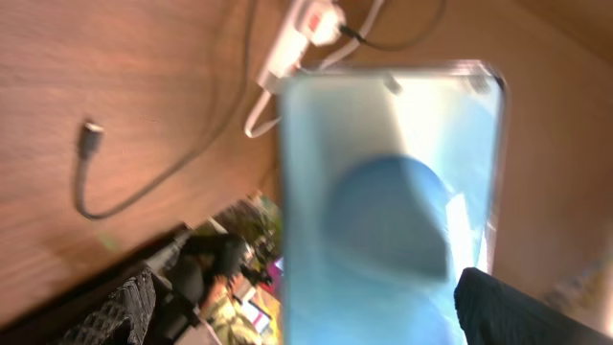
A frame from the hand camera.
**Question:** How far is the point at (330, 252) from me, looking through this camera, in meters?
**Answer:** 0.101 m from the camera.

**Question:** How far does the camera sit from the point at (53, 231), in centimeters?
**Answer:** Close to 30.9 cm.

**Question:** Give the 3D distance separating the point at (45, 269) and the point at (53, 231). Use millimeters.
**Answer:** roughly 71 mm

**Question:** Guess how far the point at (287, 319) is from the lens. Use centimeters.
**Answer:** It's 10.3 cm away.

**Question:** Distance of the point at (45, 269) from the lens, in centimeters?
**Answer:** Roughly 34.4 cm from the viewpoint.

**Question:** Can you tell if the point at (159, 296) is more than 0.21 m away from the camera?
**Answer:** yes

